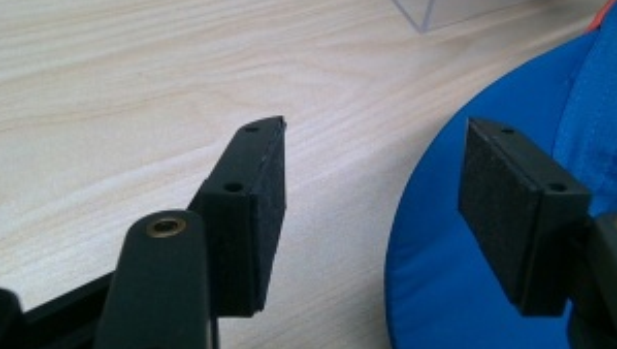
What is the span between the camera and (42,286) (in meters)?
0.142

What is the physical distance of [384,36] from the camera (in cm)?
20.6

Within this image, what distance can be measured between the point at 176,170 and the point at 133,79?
0.049 m

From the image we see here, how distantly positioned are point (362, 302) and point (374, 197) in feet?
0.126

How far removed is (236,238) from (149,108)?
116 mm

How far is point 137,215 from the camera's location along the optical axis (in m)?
0.155

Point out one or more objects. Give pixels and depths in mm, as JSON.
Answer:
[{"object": "blue brim", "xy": [455, 319], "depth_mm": 128}]

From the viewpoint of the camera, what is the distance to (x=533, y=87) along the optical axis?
141 mm

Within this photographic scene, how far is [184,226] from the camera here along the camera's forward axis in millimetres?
75

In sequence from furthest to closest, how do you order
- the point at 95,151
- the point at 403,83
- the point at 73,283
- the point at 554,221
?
the point at 403,83 > the point at 95,151 > the point at 73,283 > the point at 554,221

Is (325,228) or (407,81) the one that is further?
(407,81)

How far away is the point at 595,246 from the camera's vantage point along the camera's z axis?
69mm

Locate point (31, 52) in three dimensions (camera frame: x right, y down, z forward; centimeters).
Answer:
(-11.4, -5.1, 19.1)

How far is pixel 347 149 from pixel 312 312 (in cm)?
6.3

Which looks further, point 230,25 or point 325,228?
point 230,25

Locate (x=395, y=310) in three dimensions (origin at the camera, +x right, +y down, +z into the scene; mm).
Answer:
(24, 37, 122)

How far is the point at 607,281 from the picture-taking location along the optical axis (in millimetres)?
63

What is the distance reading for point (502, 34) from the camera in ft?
0.693
